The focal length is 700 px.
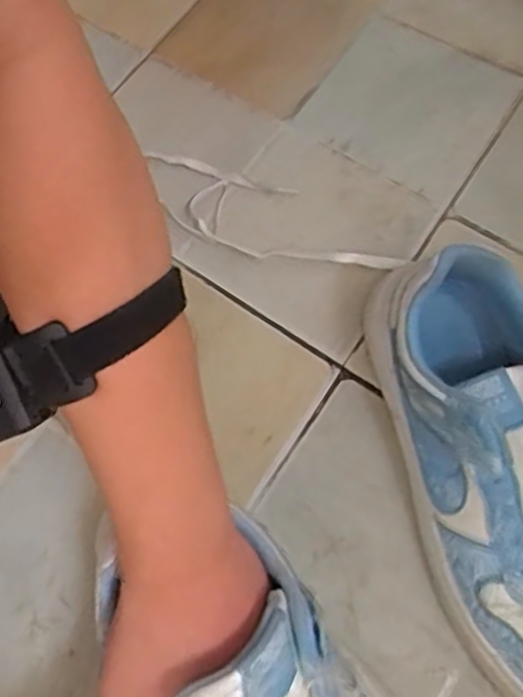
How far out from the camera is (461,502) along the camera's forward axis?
424 mm

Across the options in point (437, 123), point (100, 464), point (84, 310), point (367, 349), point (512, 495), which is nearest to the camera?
point (84, 310)

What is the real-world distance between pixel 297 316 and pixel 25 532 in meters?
0.24

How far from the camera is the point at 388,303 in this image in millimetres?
472

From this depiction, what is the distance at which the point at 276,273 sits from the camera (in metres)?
0.53

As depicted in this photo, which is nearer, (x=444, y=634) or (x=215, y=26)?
(x=444, y=634)

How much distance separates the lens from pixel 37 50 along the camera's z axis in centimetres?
24.4

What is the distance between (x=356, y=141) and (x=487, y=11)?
0.20m

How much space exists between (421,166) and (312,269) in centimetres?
12.9

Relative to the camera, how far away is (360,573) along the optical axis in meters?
0.47

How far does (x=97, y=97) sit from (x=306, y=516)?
31.5 centimetres

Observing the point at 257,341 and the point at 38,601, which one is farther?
the point at 257,341

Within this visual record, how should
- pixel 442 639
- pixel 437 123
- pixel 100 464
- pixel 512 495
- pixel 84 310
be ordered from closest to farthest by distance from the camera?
pixel 84 310, pixel 100 464, pixel 512 495, pixel 442 639, pixel 437 123

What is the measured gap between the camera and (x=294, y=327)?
1.712 feet

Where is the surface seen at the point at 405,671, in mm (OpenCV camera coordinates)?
(83, 186, 454)

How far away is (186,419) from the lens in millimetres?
326

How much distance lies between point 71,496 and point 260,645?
20.7cm

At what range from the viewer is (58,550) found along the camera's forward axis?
1.573 feet

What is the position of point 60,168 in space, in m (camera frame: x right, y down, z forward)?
(-0.078, -0.070, 0.261)

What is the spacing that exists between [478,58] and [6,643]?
1.939 ft

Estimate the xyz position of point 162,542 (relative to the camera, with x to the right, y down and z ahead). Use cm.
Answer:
(-4.5, 8.3, 32.5)

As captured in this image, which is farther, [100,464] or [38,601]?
[38,601]

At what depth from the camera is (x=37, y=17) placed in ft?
0.79
